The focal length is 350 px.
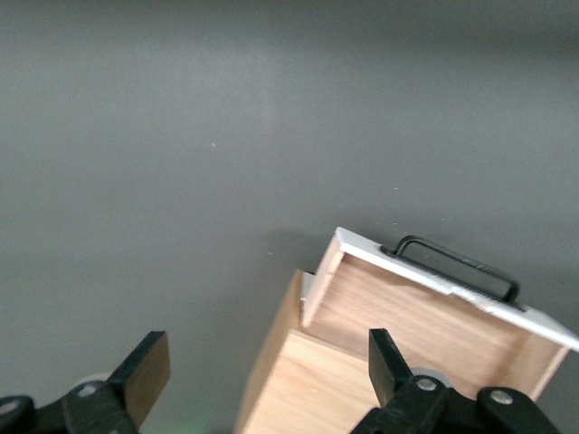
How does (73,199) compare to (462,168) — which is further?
(73,199)

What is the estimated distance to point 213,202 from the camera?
0.595 metres

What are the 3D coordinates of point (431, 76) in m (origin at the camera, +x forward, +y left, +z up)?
(0.531, -0.212, 0.220)

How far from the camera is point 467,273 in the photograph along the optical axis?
0.598 metres

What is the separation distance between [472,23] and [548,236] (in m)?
0.360

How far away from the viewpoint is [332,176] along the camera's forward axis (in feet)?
1.884

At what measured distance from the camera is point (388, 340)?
0.138 metres

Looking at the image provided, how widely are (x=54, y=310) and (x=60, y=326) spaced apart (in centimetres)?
3.5

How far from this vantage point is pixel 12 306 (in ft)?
2.178

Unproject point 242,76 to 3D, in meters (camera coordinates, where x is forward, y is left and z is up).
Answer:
(0.545, 0.079, 0.226)

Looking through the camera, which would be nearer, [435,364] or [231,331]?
[435,364]

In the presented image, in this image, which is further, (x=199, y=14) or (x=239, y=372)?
(x=239, y=372)

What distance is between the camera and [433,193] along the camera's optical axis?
572 millimetres

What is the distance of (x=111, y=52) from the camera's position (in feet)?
1.794

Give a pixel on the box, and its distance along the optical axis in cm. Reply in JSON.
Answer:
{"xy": [299, 390], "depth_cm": 42.9}

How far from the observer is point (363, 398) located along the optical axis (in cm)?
42.6

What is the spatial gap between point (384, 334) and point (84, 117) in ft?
2.010

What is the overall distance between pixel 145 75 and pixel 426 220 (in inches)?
20.16
